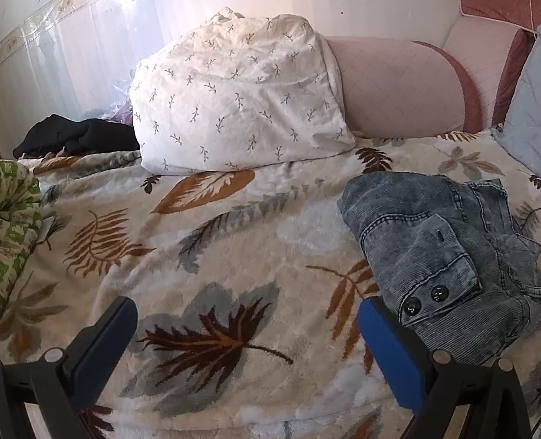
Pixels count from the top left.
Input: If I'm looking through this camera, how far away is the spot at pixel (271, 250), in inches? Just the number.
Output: 11.3
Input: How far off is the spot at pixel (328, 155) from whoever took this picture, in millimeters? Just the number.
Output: 436
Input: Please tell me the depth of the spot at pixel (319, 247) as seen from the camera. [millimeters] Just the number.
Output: 284
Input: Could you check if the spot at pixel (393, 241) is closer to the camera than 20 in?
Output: Yes
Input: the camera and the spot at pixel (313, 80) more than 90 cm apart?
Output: No
